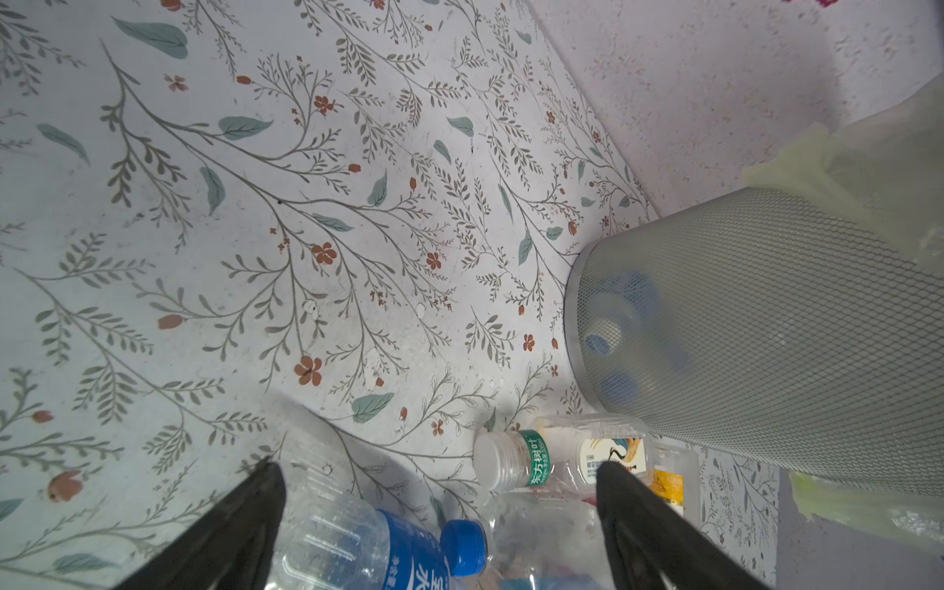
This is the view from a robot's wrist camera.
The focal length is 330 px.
Direction to move the gripper sideways, away from the blue label at (418, 570): right.
To avoid the blue cap at (463, 535), the gripper should sidestep left.
